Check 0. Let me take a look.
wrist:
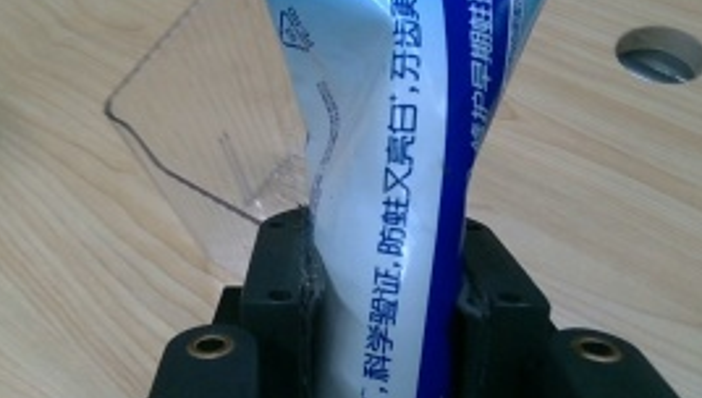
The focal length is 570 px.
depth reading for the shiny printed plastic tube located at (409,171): 7.1 cm
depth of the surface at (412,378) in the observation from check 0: 7.4 cm
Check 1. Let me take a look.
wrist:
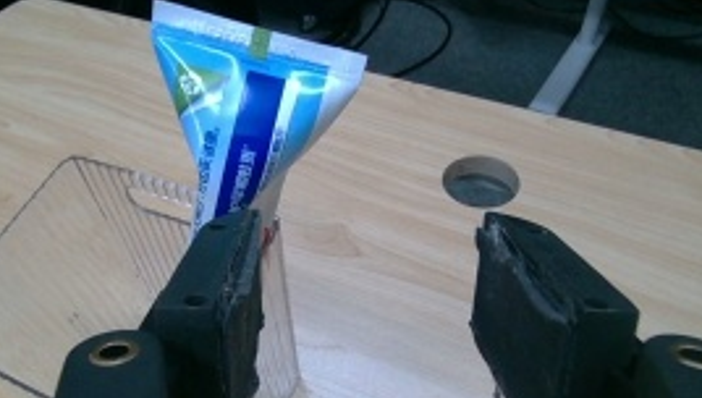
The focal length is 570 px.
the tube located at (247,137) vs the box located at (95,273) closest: the tube
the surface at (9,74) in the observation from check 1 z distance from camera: 51.7 cm
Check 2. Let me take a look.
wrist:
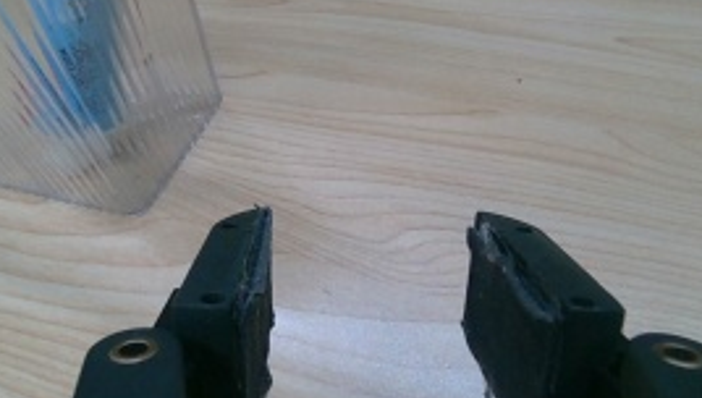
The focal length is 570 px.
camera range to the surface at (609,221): 20.4 cm
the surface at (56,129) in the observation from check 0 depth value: 35.0 cm
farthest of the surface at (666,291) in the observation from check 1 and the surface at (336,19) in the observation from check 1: the surface at (336,19) in the observation from check 1
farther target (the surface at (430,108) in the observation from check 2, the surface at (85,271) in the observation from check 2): the surface at (430,108) in the observation from check 2
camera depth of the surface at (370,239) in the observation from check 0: 7.3 cm
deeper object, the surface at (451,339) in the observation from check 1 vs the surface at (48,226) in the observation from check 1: the surface at (451,339) in the observation from check 1
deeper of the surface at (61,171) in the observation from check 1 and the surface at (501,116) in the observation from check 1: the surface at (501,116) in the observation from check 1
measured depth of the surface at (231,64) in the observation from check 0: 24.7 cm
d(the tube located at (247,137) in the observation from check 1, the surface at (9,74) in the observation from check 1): 47.1 cm
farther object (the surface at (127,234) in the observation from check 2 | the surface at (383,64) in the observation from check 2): the surface at (383,64) in the observation from check 2
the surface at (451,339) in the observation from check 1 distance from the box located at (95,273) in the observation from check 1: 18.5 cm
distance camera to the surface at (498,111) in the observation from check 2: 24.7 cm
